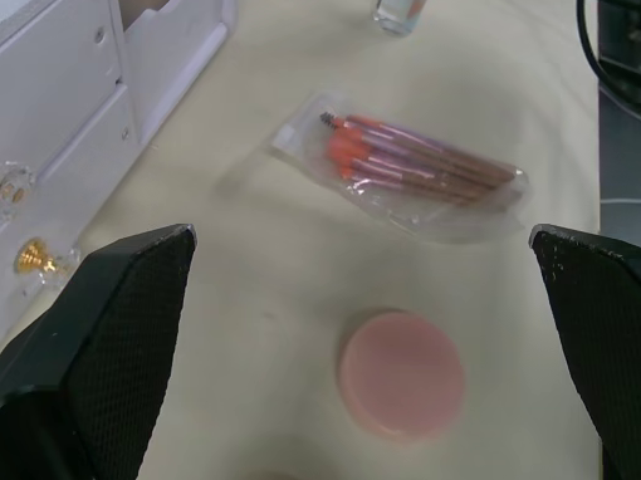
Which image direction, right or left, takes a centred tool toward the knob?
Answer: Left
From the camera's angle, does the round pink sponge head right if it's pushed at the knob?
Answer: No
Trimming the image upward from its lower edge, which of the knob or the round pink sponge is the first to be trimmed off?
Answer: The round pink sponge
